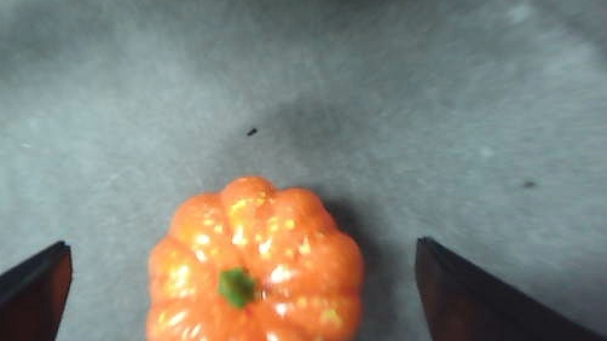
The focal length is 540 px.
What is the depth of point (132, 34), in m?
0.29
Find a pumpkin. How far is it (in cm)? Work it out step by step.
Pixel: (255, 290)
Edges: (150, 290), (360, 299)
Apparent size = sqrt((360 - 150)^2 + (299 - 290)^2) = 210 px
Physical size ≈ 7.5 cm
Depth = focal length * physical size / apparent size = 540 * 7.5 / 210 = 19.3 cm
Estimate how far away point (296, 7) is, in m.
0.28
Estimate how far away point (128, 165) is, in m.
0.27
